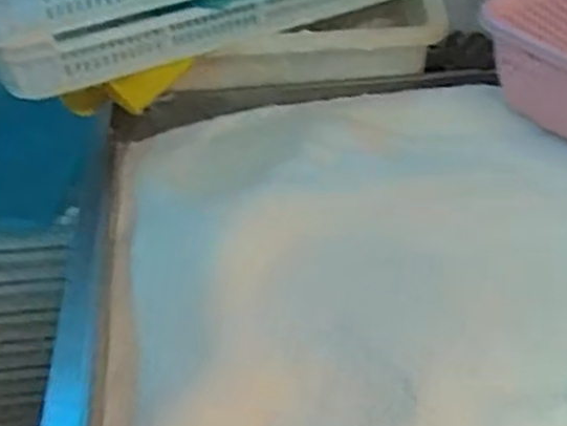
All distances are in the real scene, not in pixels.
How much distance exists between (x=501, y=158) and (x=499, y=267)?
0.355 ft

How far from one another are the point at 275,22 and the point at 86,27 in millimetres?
149

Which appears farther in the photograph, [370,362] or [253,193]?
[253,193]

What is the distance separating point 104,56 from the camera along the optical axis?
0.645 meters

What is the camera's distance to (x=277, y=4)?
68.5cm

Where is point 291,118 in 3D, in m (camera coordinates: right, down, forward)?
(0.011, -0.084, 0.748)

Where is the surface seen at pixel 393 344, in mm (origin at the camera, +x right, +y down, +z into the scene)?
(79, 93, 581)

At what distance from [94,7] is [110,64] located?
5.0 cm

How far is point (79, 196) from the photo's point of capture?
3.261 ft

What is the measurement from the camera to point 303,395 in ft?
1.935

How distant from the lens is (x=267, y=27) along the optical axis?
700 mm

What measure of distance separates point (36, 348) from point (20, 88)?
0.494 m

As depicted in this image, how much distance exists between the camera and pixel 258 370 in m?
0.611

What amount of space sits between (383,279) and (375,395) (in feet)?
0.275

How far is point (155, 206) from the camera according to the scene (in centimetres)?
70.0

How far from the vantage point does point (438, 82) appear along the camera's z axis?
2.405 ft

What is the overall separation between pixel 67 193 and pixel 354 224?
0.467 meters

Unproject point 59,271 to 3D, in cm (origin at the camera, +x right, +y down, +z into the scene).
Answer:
(-24.1, 6.5, 102.5)

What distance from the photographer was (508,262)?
58.7 centimetres

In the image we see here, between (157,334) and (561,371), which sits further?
(157,334)
